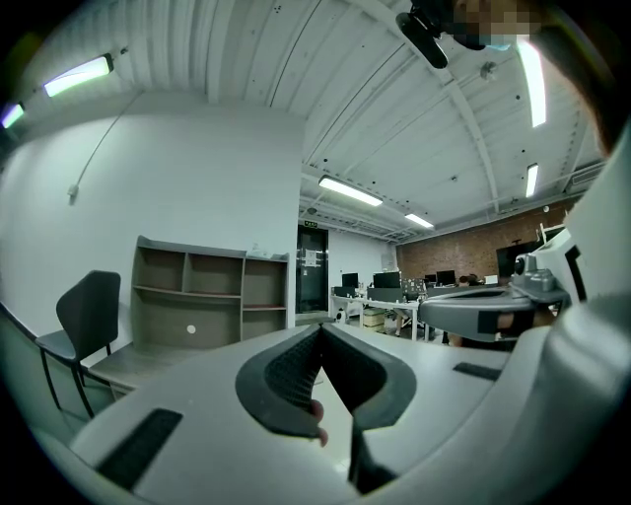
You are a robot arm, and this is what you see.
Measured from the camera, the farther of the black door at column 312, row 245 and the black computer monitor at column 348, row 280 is the black door.
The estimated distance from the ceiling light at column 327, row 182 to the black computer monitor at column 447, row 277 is 412.6cm.
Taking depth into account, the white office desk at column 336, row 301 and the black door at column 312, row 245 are 167.5cm apart.
